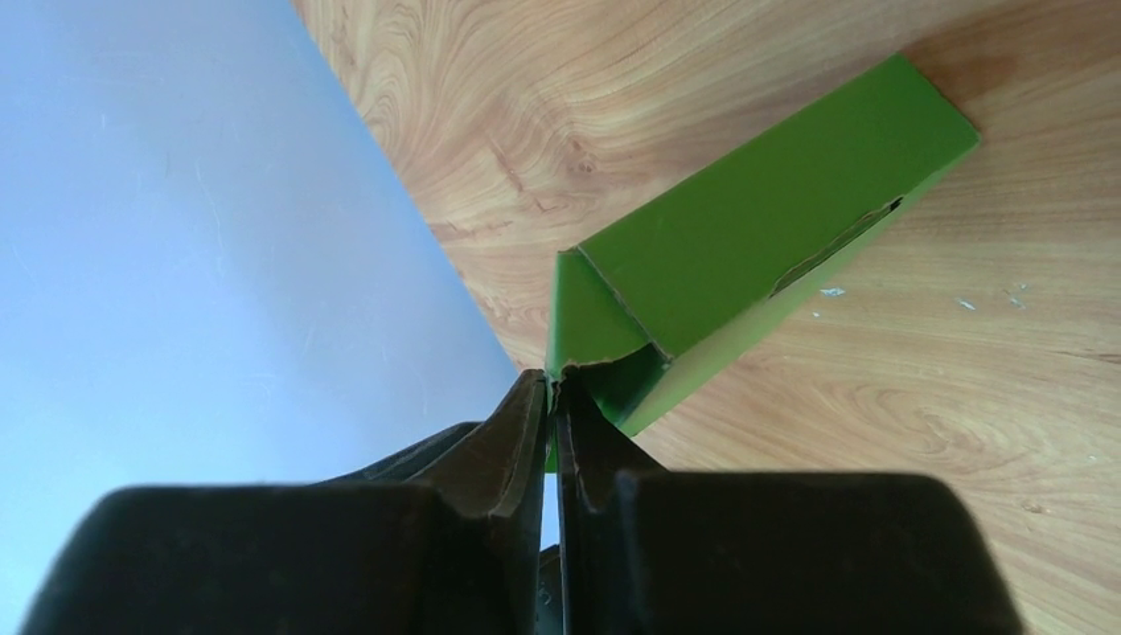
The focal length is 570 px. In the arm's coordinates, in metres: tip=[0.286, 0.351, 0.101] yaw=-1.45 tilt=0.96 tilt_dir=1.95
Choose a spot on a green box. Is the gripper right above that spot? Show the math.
Green box: at (678, 285)
Where the gripper would land: (768, 221)
Gap right in the image ≈ 0.020 m, after correcting for the viewing angle (in raw pixels, the point is left of the landing spot)
Gap up in the image ≈ 0.058 m, after correcting for the viewing angle (in raw pixels, the point is below the landing spot)
Image right, in the arm's axes = (cos(yaw), sin(yaw)) = (cos(-1.45), sin(-1.45)) = (0.121, -0.993)
Image up, in the arm's axes = (-sin(yaw), cos(yaw)) = (0.993, 0.121)
Move = gap right × image right + gap up × image up = 0.020 × (0.121, -0.993) + 0.058 × (0.993, 0.121) = (0.060, -0.013) m
Goal = tip + move = (0.286, 0.351) + (0.060, -0.013) = (0.346, 0.338) m
Length of the move = √(0.060² + (-0.013)²) = 0.061 m
Lined up (within 0.02 m)? 0.061 ≥ 0.02, so no
